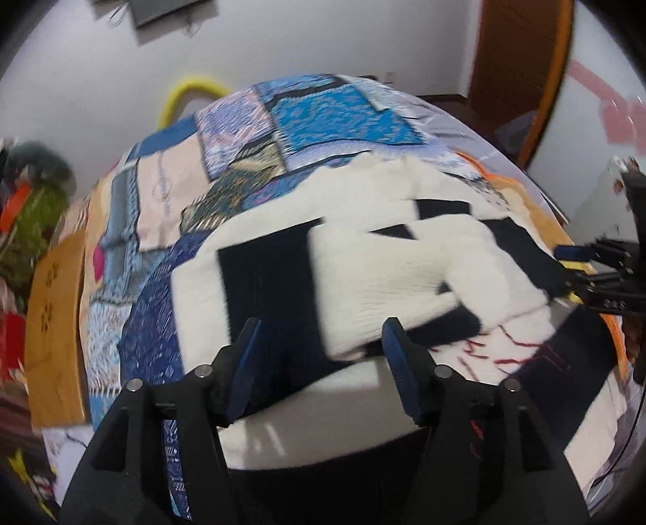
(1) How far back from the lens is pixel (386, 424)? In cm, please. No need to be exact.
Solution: ~13cm
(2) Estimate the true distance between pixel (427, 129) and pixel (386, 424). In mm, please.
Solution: ~567mm
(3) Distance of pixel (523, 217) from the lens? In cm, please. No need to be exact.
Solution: ~33cm
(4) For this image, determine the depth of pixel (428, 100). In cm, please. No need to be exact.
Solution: ~161cm
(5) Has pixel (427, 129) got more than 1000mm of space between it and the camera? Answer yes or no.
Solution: no
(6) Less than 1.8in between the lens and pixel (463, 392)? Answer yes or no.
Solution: no
